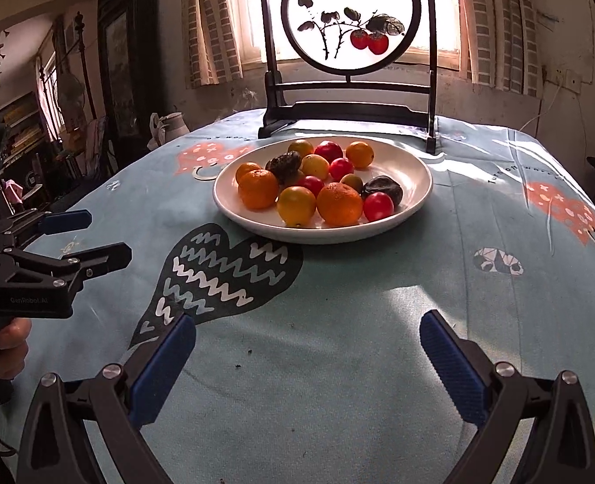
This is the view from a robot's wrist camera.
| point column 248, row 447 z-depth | 11.7 cm. |
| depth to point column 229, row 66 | 105.9 cm. |
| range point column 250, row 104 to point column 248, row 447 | 128.8 cm. |
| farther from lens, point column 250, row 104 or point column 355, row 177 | Point column 250, row 104. |
